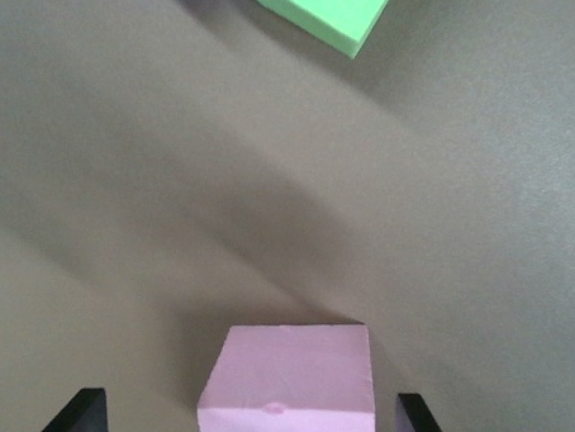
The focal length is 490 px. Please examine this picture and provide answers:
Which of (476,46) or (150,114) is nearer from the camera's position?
(476,46)

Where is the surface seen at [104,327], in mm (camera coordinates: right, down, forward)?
(-87, 53, 229)

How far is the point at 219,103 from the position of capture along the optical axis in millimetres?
195

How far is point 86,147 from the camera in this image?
20.6cm

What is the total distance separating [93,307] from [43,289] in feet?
0.082

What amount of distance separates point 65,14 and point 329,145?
0.378ft

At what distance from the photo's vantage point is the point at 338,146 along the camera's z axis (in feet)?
0.635

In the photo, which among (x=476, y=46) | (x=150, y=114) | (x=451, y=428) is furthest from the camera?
(x=451, y=428)

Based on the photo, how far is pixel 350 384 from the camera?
17.1cm

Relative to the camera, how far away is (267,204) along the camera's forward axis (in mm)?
204

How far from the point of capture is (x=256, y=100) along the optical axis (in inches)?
7.58

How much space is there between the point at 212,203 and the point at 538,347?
0.497ft

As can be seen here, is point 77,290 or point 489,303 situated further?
point 77,290

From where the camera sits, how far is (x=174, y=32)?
0.620ft

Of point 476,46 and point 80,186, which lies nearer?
point 476,46

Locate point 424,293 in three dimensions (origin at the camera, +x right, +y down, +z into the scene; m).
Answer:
(0.058, 0.033, 0.206)

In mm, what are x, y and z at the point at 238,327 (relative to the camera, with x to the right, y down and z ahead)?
(-22, 50, 217)

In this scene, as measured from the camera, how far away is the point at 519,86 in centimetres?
18.0

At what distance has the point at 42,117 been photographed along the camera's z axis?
205mm

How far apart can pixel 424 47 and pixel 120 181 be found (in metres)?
0.132

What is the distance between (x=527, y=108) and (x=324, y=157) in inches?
3.02

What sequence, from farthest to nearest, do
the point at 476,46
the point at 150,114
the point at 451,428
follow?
the point at 451,428 > the point at 150,114 > the point at 476,46

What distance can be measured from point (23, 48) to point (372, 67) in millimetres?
139
